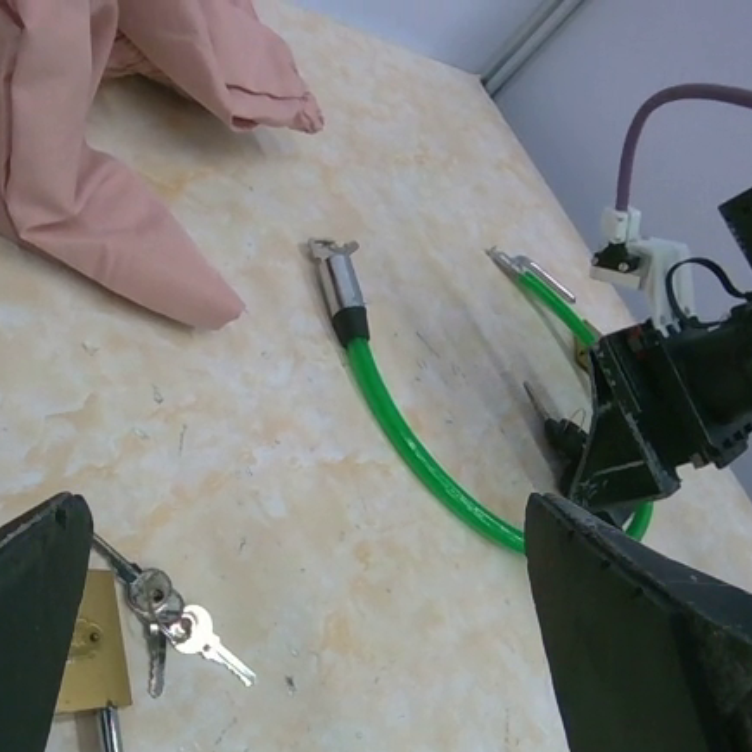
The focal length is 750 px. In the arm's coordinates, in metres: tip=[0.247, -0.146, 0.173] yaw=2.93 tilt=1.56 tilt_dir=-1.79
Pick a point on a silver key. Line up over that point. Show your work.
Silver key: at (194, 638)
Going straight down, the gripper lands at: (47, 723)
Gap right in the image: about 0.051 m
Gap up in the image: about 0.042 m
Image right, in the arm's axes = (cos(yaw), sin(yaw)) = (cos(2.93), sin(2.93)) = (-0.978, 0.210)
Image up, in the arm's axes = (-sin(yaw), cos(yaw)) = (-0.210, -0.978)
Move = gap right * image right + gap up * image up = 0.051 * (-0.978, 0.210) + 0.042 * (-0.210, -0.978) = (-0.059, -0.030) m
Target = tip + move = (0.247, -0.146) + (-0.059, -0.030) = (0.188, -0.176) m
Length of the move = sqrt((-0.059)^2 + (-0.030)^2) = 0.066 m
Lined up already (within 0.02 m)? 0.066 >= 0.02, so no
